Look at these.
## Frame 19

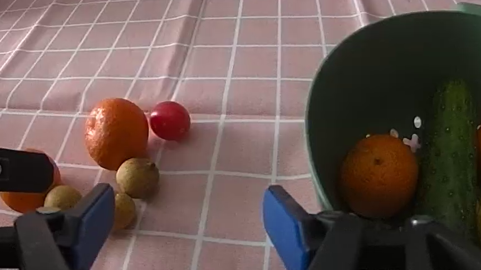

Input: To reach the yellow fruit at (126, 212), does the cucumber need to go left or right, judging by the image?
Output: Left
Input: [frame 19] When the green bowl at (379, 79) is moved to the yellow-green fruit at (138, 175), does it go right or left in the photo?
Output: Left
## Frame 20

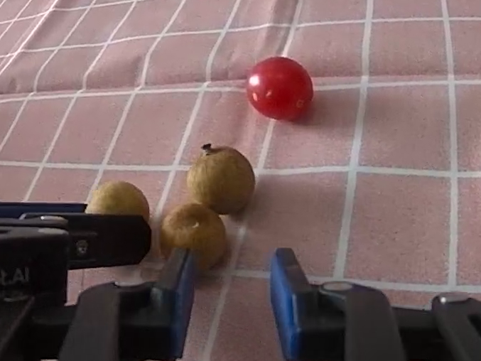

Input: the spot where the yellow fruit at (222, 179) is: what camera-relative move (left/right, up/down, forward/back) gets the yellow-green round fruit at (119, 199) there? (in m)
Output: Right: 0.038 metres, up: 0.008 metres and back: 0.006 metres
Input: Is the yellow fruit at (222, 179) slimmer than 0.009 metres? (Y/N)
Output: N
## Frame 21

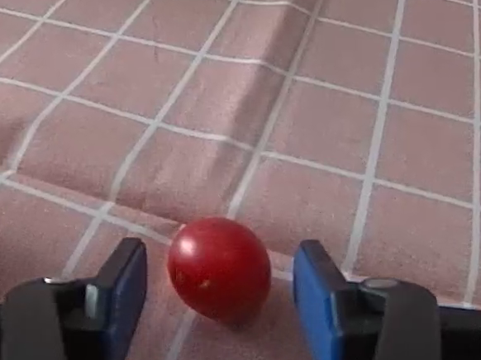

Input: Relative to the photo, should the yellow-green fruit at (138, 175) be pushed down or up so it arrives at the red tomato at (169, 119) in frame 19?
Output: Up
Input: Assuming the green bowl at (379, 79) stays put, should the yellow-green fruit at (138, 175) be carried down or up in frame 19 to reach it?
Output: Up
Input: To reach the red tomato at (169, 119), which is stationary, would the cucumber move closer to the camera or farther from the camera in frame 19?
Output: Farther
